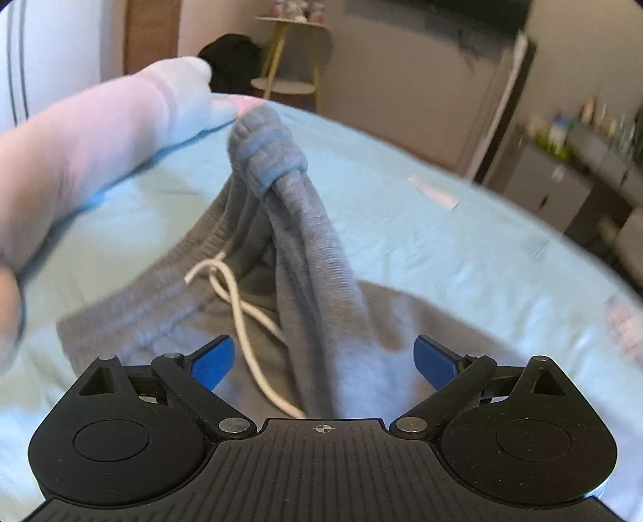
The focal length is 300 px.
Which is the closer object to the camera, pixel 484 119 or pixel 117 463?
pixel 117 463

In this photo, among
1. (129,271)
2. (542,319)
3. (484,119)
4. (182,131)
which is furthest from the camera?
(484,119)

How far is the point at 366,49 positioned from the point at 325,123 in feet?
4.599

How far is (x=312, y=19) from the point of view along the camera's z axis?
1325mm

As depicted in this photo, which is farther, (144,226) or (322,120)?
(322,120)

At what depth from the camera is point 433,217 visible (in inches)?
13.87

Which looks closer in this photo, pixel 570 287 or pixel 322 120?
pixel 570 287

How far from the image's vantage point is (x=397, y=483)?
44 millimetres

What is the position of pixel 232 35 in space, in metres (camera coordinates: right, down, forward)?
(-0.542, -1.358, 1.345)

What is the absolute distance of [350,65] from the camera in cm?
149.0

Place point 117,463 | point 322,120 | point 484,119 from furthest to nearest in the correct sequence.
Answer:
1. point 484,119
2. point 322,120
3. point 117,463

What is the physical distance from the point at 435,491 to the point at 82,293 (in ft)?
0.910

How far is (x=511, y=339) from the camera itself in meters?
0.261

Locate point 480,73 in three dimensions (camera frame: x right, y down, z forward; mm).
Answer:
(835, -1024, 1212)

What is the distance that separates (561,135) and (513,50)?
0.500m

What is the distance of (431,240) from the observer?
325 millimetres

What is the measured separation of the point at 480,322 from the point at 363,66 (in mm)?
1705

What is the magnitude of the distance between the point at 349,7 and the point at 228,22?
2.674 ft

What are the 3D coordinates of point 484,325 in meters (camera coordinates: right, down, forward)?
(0.158, 0.059, 0.265)

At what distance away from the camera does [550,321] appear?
0.955 feet

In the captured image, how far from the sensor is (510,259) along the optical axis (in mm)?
342

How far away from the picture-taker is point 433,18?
1143 mm

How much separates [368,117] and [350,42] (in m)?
0.488
